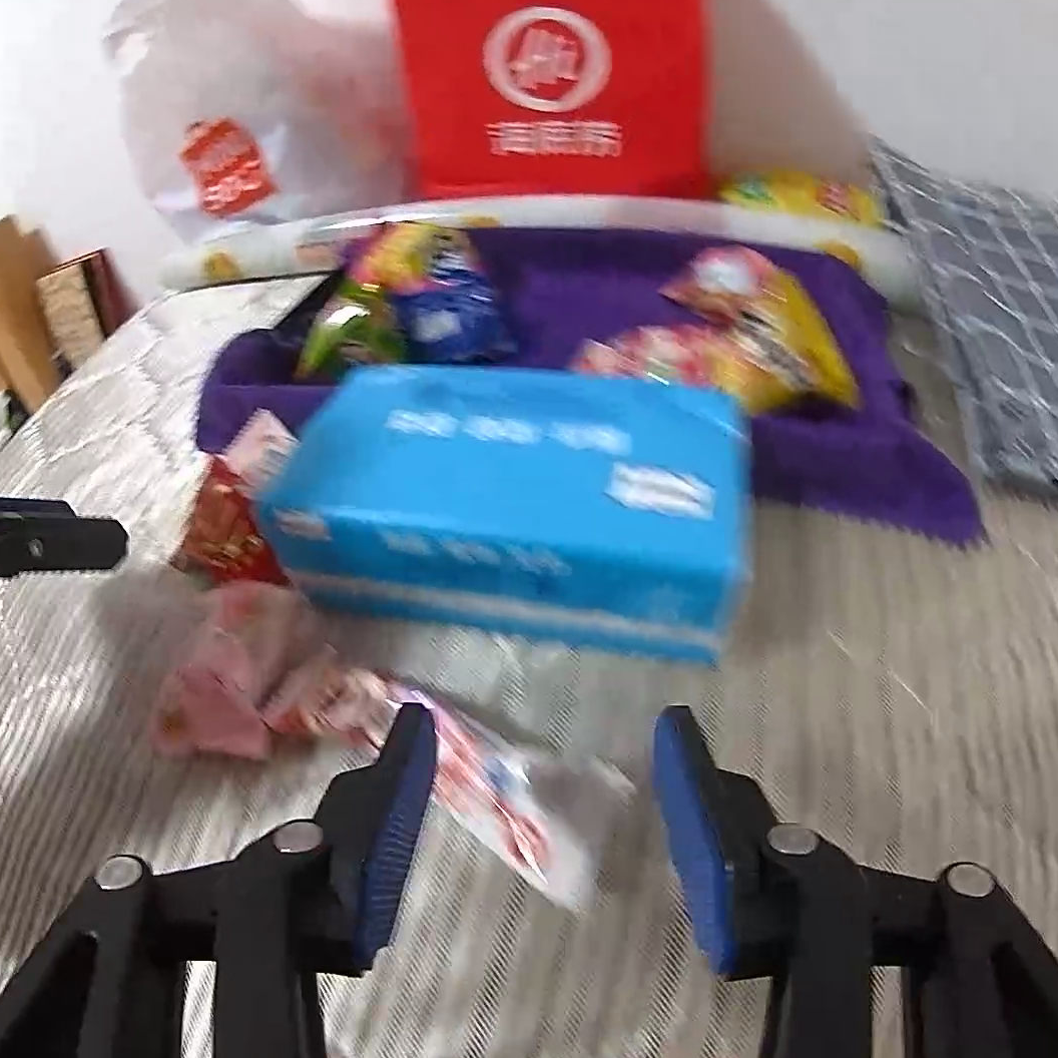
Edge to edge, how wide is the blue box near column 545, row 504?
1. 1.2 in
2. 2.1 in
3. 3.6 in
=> 3
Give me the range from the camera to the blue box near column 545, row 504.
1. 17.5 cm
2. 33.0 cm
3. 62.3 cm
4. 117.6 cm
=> 1
